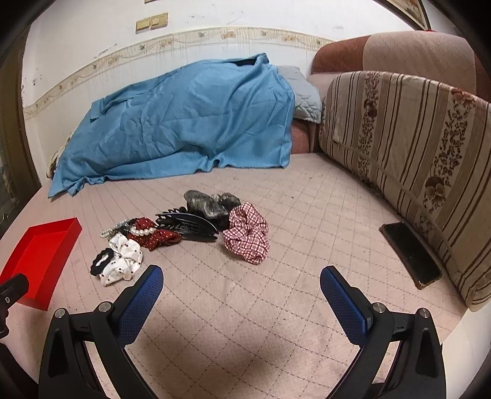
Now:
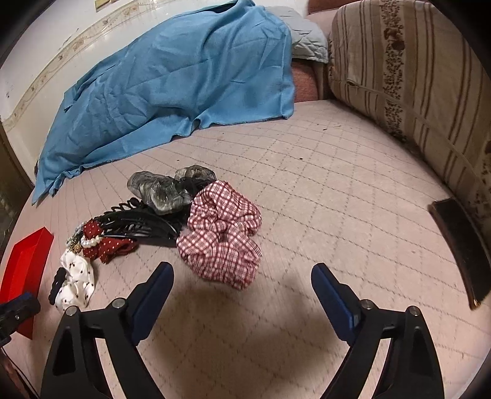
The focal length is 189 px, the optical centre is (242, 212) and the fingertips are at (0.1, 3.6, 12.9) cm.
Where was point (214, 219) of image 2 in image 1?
[244, 223]
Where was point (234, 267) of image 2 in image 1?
[257, 247]
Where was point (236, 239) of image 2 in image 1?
[257, 234]
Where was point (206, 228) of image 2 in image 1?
[242, 226]
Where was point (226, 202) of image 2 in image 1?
[251, 215]
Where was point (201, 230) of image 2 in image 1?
[238, 227]
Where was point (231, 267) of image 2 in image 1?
[254, 248]
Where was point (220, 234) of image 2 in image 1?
[248, 231]
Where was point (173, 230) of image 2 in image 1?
[215, 229]
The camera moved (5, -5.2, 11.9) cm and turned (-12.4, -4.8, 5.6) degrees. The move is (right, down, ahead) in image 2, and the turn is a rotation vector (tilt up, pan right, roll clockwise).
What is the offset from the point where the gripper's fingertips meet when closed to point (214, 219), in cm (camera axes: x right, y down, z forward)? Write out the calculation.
Match in image 1: (244, 223)
Lens distortion: small
Without the rotation = (244, 223) rotated by (12.4, 4.8, -5.6) degrees = (259, 181)
Shift in x = 259 - 214 = 45 px
Pixels from centre = 259 - 242 = 17 px
Depth = (focal length × move right - pixels from centre × move ahead) / shift = (189 × 5 - 17 × 11.9) / 45 = (945 - 202.3) / 45 = 742.7 / 45 = 16.5 cm
Right of the camera = (x - centre x) × depth / focal length = (214 - 242) × 16.5 / 189 = -2.4 cm
Down from the camera = (y - centre y) × depth / focal length = (219 - 212) × 16.5 / 189 = 0.6 cm
Offset = (right, down, depth) - fingertips = (-2.4, 0.6, 16.5) - (0.1, 3.6, 12.9) = (-2.5, -3.0, 3.6) cm
Between the fingers? no
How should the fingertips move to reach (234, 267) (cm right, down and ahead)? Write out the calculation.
Match in image 1: (257, 247)
Lens distortion: small
Without the rotation = (257, 247) rotated by (12.4, 4.8, -5.6) degrees = (274, 204)
Shift in y = 204 - 267 = -63 px
Pixels from centre = 204 - 212 = -8 px
Depth = (focal length × move down - pixels from centre × move ahead) / shift = (189 × (-5.2) - (-8) × 11.9) / (-63) = (-982.8 - (-95.2)) / (-63) = -887.6 / (-63) = 14.1 cm
Right of the camera ≈ -0.6 cm
Down from the camera ≈ 4.3 cm
Offset = (right, down, depth) - fingertips = (-0.6, 4.3, 14.1) - (0.1, 3.6, 12.9) = (-0.7, 0.7, 1.2) cm
Between the fingers? maybe
